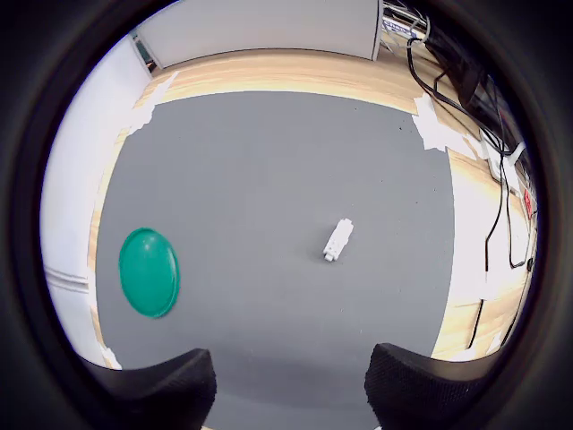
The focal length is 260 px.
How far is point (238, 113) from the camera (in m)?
0.229
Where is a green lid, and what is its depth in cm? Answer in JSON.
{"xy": [149, 272], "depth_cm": 19.7}
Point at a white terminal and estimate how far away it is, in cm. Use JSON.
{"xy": [337, 240], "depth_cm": 16.7}
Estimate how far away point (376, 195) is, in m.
0.196
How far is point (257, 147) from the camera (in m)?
0.216
